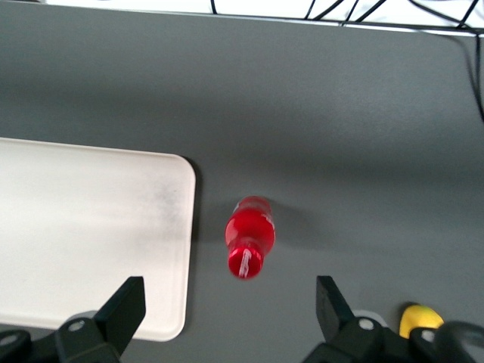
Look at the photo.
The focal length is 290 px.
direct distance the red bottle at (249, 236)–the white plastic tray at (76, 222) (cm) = 29.8
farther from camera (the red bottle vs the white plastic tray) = white plastic tray
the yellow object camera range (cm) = 38.4
